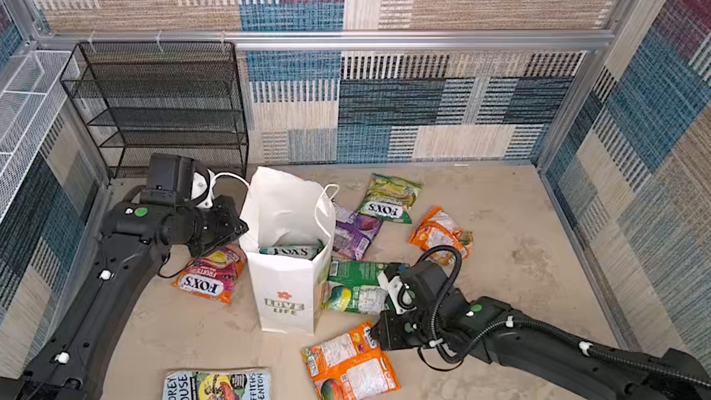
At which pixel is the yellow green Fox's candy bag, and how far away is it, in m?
(386, 198), 1.124 m
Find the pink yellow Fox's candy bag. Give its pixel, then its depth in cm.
(215, 273), 98.1 cm
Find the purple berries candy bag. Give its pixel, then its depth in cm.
(355, 232), 106.9 cm
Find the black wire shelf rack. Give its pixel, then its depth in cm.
(139, 100), 110.5 cm
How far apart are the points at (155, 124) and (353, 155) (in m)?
0.53
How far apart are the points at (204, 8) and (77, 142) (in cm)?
48.3
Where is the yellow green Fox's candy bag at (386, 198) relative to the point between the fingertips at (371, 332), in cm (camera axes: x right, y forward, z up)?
7.6, 26.3, 26.1
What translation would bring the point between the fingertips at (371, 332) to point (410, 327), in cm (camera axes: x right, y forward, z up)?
4.7, -12.2, 4.1
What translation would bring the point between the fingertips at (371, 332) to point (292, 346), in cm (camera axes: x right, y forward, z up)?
-15.1, 6.2, -4.4
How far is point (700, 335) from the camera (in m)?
0.78
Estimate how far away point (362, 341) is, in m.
0.86
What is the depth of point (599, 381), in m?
0.48
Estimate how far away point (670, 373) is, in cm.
48.0
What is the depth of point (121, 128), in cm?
113.7
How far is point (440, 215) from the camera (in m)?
1.10
